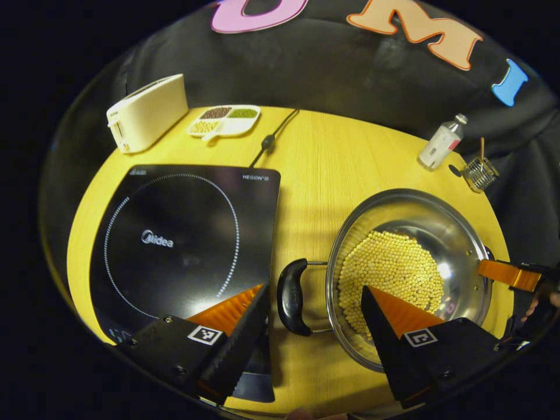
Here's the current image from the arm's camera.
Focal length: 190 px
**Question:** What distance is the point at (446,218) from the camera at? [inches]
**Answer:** 7.5 inches

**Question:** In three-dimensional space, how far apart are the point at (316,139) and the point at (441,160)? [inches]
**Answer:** 11.9 inches

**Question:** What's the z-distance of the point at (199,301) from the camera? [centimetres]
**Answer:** 15.1 centimetres

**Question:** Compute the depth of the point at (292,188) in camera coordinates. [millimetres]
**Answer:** 288 millimetres

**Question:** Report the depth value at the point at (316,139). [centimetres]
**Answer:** 36.1 centimetres

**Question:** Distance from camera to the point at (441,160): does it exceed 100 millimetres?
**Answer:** Yes

